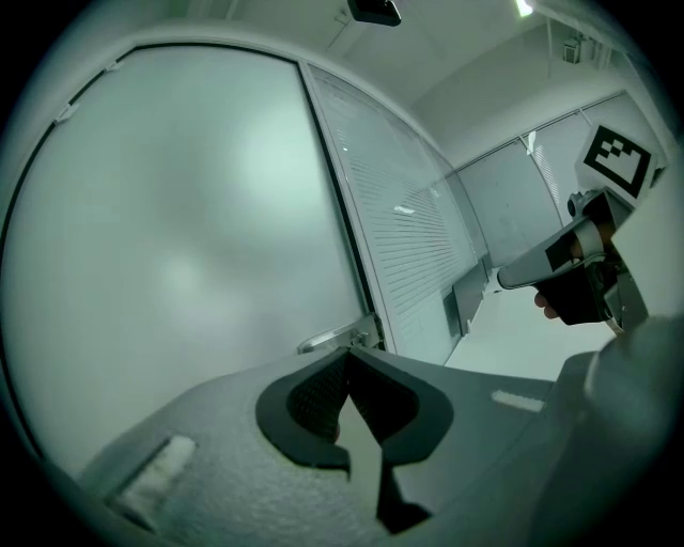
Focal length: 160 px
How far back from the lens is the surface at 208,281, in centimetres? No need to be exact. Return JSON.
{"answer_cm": 21}
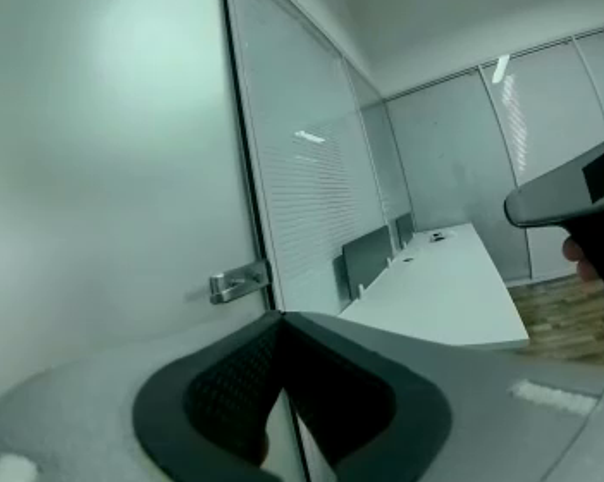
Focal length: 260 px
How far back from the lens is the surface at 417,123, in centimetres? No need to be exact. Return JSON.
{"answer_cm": 259}
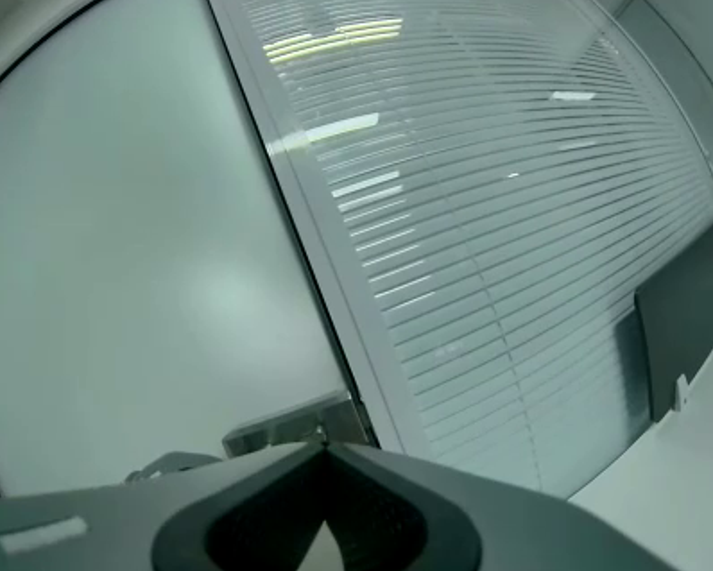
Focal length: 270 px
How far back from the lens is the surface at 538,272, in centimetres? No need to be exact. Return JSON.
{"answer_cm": 36}
